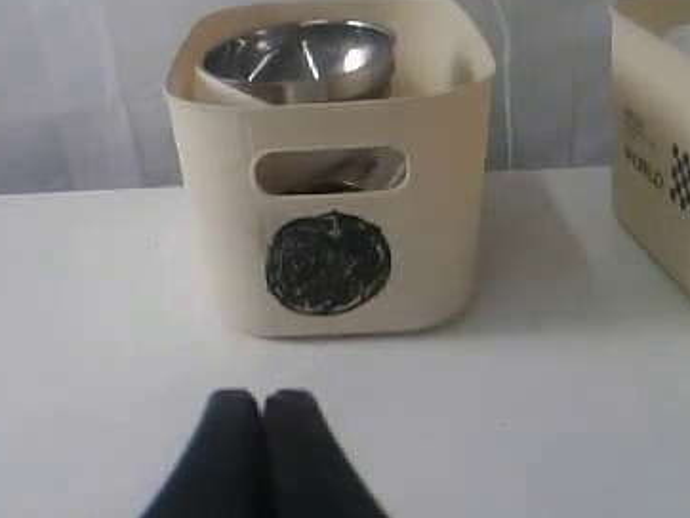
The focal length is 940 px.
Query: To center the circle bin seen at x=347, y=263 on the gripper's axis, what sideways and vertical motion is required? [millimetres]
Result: right: 50 and down: 129
